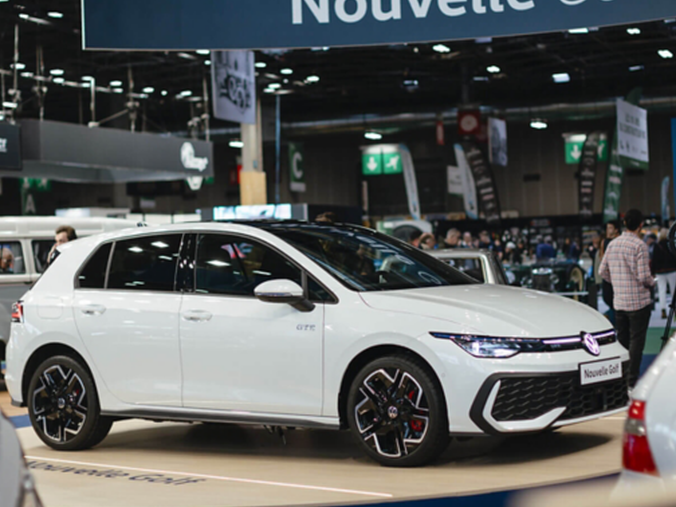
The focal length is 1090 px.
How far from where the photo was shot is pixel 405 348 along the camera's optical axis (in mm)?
6045

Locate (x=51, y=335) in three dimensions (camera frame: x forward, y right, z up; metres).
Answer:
(7.25, -1.88, -0.54)

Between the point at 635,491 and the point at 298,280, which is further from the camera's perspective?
the point at 298,280

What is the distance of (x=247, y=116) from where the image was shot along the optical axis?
19.8 metres

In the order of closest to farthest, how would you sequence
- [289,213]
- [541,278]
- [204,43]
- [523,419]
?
1. [523,419]
2. [204,43]
3. [541,278]
4. [289,213]

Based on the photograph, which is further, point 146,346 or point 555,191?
point 555,191

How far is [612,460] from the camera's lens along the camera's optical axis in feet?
19.9

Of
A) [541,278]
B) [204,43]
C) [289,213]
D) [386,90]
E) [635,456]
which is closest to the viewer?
[635,456]

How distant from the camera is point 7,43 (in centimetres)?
2947

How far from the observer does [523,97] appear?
36660 mm

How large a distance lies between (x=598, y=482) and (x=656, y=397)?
289cm

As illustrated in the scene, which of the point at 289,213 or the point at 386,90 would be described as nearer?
the point at 289,213

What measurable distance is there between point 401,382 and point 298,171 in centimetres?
2642

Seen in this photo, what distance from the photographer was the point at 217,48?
8.74 m

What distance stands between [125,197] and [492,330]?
43817 mm

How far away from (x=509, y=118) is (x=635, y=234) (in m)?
29.7

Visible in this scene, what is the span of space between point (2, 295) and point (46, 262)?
0.66 m

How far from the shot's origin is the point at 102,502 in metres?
5.59

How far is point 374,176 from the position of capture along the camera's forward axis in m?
46.7

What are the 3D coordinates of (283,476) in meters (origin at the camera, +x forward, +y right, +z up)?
(6.07, -0.30, -1.24)

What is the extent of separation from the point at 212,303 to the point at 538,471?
2.19 metres

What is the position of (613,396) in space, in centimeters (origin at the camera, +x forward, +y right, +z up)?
(633, 162, -84)

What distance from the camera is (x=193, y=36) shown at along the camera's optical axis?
8639mm
